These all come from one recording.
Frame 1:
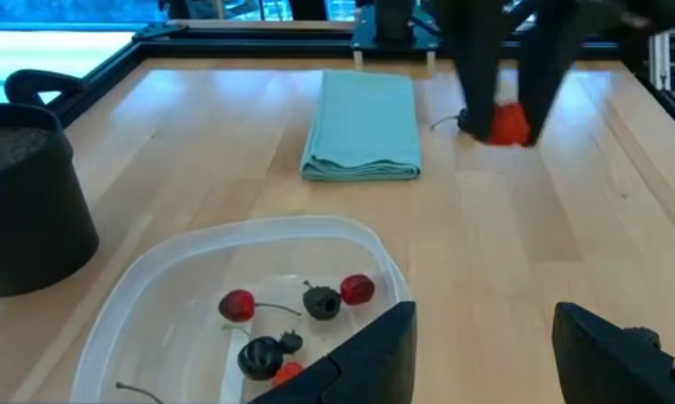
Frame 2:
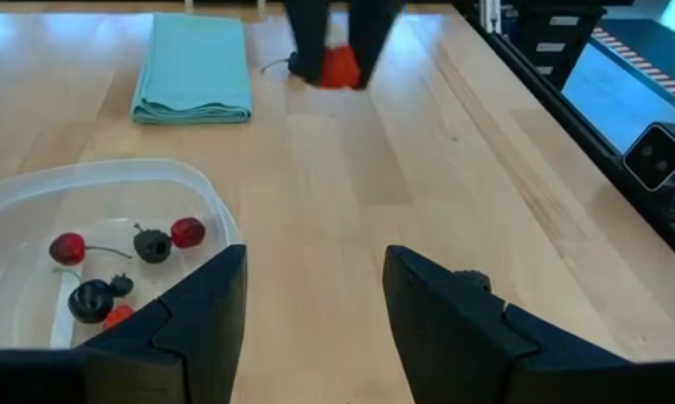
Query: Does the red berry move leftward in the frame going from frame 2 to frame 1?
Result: No
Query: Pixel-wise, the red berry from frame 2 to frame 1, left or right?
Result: Right
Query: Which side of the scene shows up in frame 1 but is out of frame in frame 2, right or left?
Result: Left
